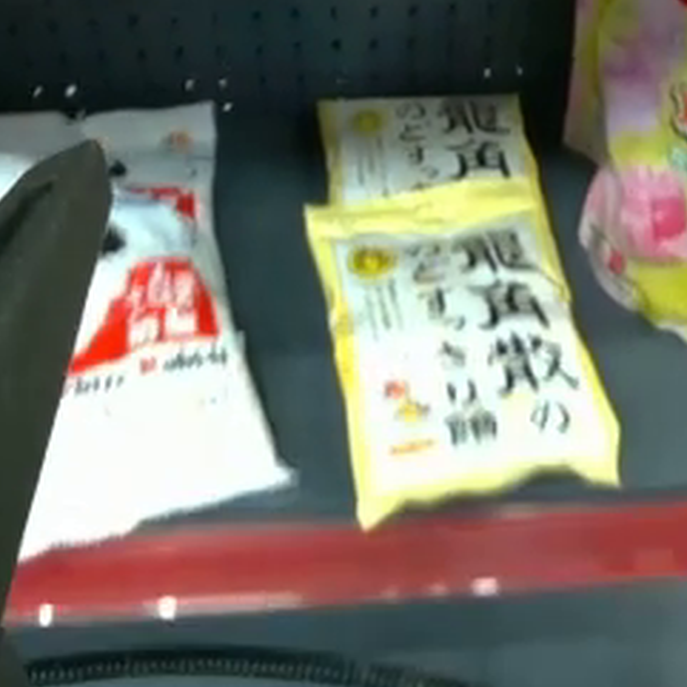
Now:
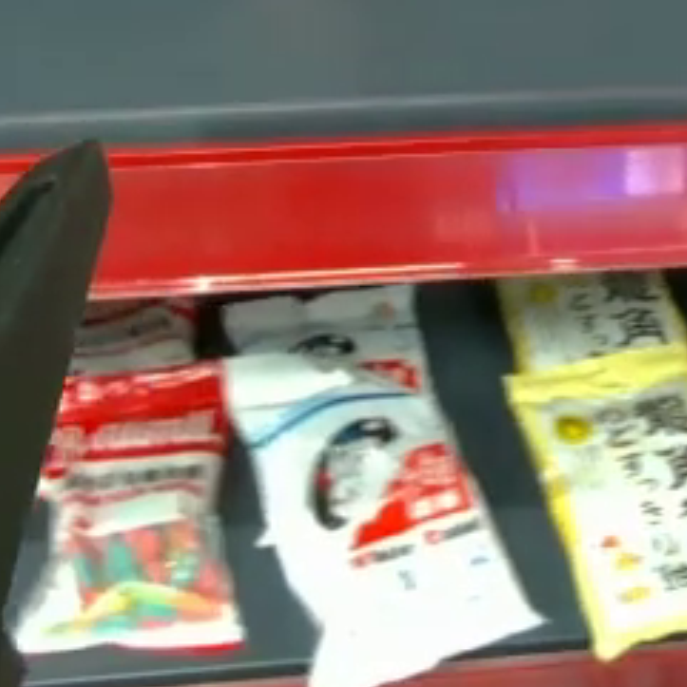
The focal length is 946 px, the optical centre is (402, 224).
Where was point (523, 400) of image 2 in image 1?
[325, 234]
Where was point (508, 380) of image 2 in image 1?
[312, 212]
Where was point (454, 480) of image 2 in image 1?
[193, 303]
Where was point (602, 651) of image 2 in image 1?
[365, 515]
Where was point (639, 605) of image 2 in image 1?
[416, 460]
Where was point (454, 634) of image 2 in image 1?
[169, 491]
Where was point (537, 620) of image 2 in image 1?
[282, 474]
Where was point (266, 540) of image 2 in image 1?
out of view
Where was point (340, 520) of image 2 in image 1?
hidden
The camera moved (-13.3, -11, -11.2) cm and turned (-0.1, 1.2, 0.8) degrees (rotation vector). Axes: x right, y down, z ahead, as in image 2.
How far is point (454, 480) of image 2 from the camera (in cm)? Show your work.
In image 1: (193, 303)
Lens distortion: small
Corrected for the turn = (193, 303) rotated by (0.1, -1.2, -0.8) degrees = (173, 305)
Parallax in x = 173 − 454 = -281 px
Pixels from centre = 173 − 402 = -229 px
Depth = (focal length × move right − pixels from centre × move ahead) ÷ parallax = (946 × (-13.3) − (-229) × (-11.2)) ÷ (-281) = (-12581.8 − 2564.8) ÷ (-281) = -15146.6 ÷ (-281) = 53.9 cm
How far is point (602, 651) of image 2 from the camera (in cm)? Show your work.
In image 1: (365, 515)
Lens distortion: small
Corrected for the turn = (365, 515) rotated by (0.1, -1.2, -0.8) degrees = (349, 514)
Parallax in x = 349 − 602 = -253 px
Pixels from centre = 349 − 402 = -53 px
Depth = (focal length × move right − pixels from centre × move ahead) ÷ parallax = (946 × (-13.3) − (-53) × (-11.2)) ÷ (-253) = (-12581.8 − 593.6) ÷ (-253) = -13175.4 ÷ (-253) = 52.1 cm
